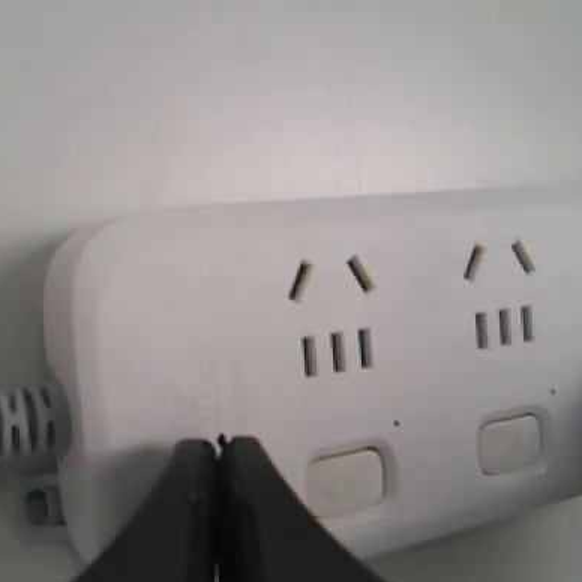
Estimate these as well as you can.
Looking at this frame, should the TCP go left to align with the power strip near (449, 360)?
No.

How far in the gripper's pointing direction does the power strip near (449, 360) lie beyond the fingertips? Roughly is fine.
Approximately 0.04 m.

